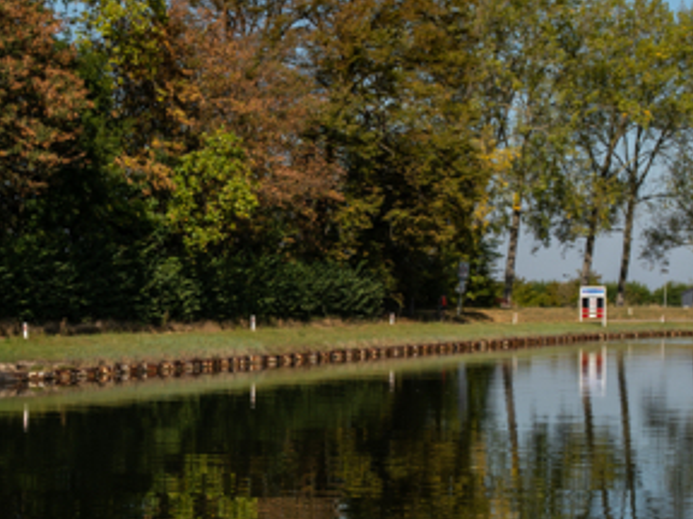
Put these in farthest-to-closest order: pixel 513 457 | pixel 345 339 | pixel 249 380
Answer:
pixel 345 339 > pixel 249 380 > pixel 513 457

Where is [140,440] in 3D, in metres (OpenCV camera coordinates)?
(-3.09, 2.73, 21.31)

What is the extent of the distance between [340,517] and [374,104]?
5970 centimetres

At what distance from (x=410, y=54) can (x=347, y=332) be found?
17978mm

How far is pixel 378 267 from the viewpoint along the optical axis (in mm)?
74948

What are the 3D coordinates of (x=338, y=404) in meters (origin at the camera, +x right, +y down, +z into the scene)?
(-0.18, 3.02, 29.69)

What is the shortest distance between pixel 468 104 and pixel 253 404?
49.8 metres

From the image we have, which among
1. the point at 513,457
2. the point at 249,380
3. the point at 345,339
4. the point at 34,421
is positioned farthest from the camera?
the point at 345,339

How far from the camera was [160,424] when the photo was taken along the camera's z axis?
24.6 m

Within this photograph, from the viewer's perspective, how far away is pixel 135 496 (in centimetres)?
1513

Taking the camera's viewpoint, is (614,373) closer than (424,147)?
Yes

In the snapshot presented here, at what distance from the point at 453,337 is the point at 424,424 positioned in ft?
128

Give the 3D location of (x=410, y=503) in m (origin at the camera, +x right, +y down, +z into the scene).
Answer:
(0.66, 2.54, 14.88)

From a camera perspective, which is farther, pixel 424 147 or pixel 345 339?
pixel 424 147

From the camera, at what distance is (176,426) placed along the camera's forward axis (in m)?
24.1

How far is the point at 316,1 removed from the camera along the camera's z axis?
7141 centimetres

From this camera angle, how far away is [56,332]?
4570 cm

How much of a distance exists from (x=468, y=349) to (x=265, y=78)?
48.5ft

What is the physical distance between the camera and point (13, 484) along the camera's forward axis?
15819mm

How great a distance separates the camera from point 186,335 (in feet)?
159

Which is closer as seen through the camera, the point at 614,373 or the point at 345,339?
the point at 614,373

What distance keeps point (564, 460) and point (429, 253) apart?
2320 inches

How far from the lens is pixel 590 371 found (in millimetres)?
44141
